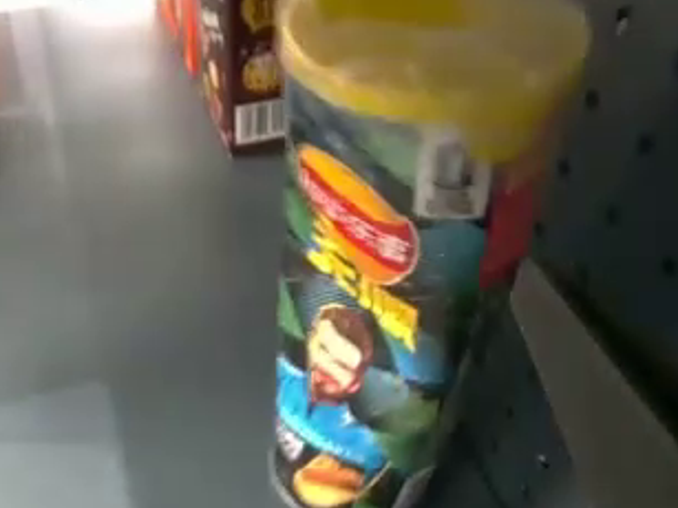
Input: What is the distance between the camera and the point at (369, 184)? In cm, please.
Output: Looks like 18.6cm.
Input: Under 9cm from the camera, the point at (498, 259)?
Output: no
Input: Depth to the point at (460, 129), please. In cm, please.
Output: 17.1cm or so.
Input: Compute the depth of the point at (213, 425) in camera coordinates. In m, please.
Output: About 0.343m from the camera.
